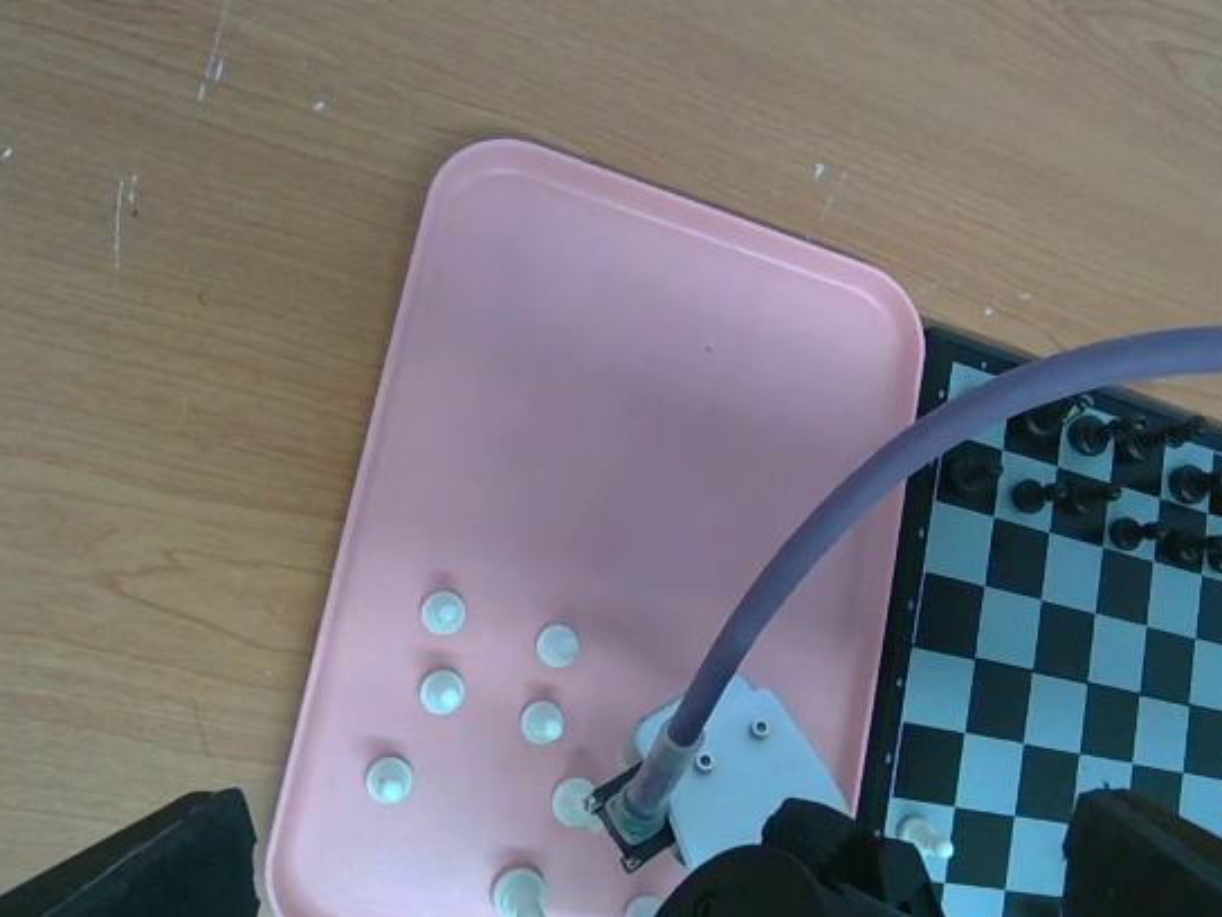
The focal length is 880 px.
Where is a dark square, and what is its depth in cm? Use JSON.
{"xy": [949, 614], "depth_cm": 38.0}
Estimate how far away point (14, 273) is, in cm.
29.2
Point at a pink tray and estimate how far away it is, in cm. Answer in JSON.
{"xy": [634, 376], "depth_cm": 35.6}
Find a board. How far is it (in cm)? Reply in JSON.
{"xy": [1059, 664], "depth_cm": 39.6}
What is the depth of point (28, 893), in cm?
6.7
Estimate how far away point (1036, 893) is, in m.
0.381
